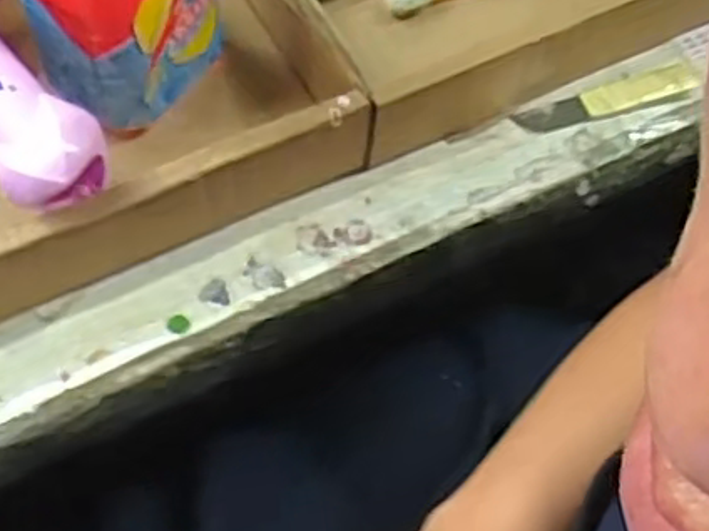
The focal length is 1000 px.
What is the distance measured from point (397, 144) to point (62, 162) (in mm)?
180

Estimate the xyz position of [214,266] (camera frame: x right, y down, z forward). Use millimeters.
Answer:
(-70, 0, 500)

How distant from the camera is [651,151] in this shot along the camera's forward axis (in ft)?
1.83

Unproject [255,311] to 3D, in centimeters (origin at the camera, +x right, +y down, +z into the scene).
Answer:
(-4.9, 2.3, 49.2)

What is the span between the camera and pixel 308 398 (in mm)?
604

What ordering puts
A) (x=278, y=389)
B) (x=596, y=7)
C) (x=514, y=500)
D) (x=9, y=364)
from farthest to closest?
(x=278, y=389)
(x=596, y=7)
(x=9, y=364)
(x=514, y=500)

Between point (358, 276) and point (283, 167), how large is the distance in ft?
0.22

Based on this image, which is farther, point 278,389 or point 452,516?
point 278,389

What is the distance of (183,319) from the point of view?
48.6 centimetres

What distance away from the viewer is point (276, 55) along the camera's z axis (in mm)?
562

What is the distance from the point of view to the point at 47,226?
0.44m

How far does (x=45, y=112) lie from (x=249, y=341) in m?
0.15

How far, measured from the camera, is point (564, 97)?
56.8 centimetres

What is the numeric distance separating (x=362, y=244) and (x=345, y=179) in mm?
39

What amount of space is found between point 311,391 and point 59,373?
0.18 metres

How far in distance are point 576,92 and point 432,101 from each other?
10.5 cm

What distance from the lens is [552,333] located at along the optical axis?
618 mm

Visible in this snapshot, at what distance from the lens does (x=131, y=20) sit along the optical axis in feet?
1.51

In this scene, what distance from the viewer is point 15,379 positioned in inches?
18.35

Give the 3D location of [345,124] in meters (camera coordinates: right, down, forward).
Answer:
(-0.005, -0.069, 0.487)

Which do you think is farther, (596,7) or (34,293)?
(596,7)

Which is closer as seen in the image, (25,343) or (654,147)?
(25,343)

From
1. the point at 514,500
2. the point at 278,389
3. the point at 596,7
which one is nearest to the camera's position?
the point at 514,500
